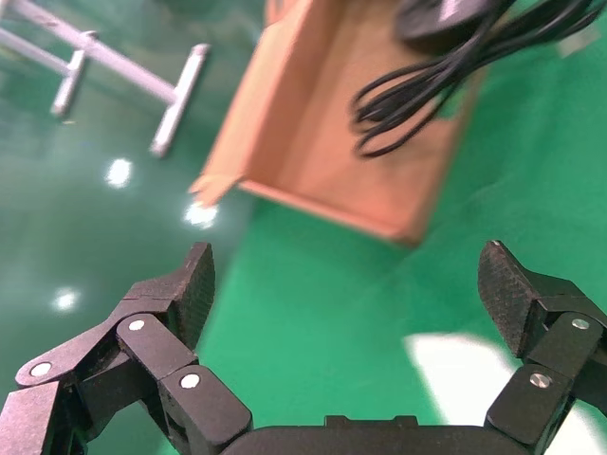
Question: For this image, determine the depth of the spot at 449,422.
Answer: About 31.8 cm from the camera.

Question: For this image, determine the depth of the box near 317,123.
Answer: About 43.7 cm from the camera.

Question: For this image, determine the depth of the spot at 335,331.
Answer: About 37.9 cm from the camera.

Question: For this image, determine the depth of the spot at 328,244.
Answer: About 40.0 cm from the camera.

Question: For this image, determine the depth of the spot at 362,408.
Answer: About 35.5 cm from the camera.

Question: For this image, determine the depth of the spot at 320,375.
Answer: About 38.0 cm from the camera.

